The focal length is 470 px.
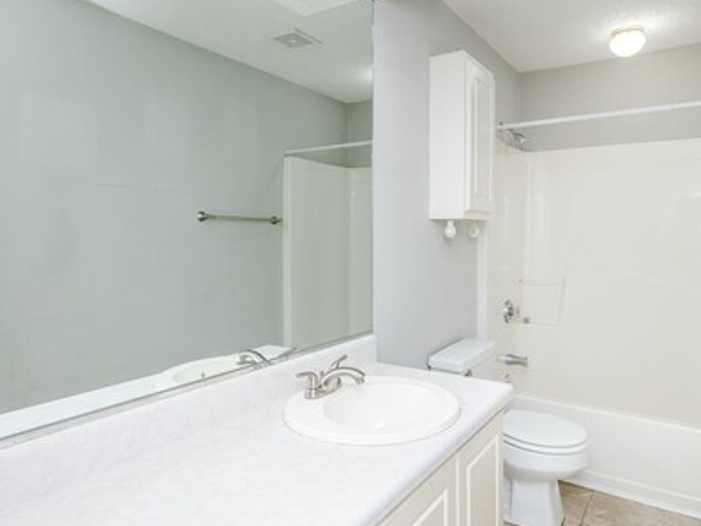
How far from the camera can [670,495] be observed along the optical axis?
6.74 ft

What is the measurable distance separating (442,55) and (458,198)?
2.12 feet

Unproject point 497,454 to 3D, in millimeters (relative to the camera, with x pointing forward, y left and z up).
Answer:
(1389, -448, -576)

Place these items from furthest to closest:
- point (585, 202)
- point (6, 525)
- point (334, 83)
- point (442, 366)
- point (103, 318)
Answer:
1. point (585, 202)
2. point (442, 366)
3. point (334, 83)
4. point (103, 318)
5. point (6, 525)

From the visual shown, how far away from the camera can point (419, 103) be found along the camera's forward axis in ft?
6.49

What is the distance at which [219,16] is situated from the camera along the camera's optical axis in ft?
4.25

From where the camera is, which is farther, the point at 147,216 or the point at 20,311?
the point at 147,216

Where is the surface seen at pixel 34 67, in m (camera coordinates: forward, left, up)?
(0.95, 0.58, 0.36)

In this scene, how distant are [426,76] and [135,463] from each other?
1.75 m

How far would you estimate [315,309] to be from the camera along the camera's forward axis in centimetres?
161

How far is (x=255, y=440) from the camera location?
1.15 metres

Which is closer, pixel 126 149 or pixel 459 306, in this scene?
pixel 126 149

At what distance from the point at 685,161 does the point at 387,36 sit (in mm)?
1891

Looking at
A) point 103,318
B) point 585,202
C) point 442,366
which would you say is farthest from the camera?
point 585,202

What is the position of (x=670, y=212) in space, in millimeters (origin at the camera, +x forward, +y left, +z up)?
(2499, -1858, 292)

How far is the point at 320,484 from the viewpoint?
928 millimetres

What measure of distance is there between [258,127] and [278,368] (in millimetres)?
701

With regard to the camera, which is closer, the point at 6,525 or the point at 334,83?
the point at 6,525

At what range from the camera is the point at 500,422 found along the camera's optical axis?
1410mm

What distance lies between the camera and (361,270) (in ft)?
5.80

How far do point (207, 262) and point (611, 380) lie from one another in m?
2.48

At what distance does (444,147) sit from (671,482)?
188 centimetres

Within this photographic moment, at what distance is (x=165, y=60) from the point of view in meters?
1.15
